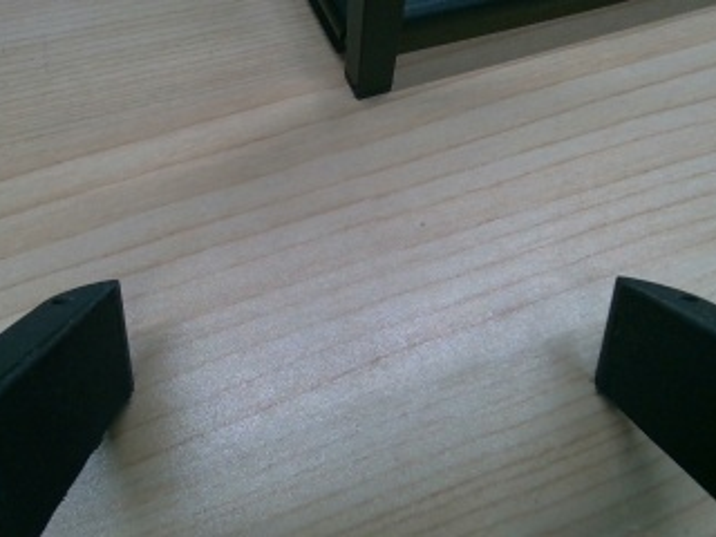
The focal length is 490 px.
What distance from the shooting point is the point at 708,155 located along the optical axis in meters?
0.11

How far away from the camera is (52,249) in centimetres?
8.9

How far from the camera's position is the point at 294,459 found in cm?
7.7

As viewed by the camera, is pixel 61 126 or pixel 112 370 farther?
pixel 61 126

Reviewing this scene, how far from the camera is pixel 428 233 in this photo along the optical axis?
3.85 inches

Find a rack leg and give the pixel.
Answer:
(372,52)

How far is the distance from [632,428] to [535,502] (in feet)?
0.07

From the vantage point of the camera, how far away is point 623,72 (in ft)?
0.40

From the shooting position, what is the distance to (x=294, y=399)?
0.266 ft

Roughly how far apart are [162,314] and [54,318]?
0.03 meters

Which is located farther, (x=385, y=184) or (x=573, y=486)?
(x=385, y=184)

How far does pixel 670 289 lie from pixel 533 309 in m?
0.02

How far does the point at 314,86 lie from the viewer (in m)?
0.11

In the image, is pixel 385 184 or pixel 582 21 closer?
pixel 385 184

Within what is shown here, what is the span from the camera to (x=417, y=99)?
11.3 cm

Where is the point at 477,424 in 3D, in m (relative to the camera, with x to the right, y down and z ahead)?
(0.019, 0.026, 0.082)

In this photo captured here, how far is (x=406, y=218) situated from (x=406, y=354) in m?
0.03

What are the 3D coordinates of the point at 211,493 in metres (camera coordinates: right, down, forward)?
(-0.023, 0.035, 0.074)
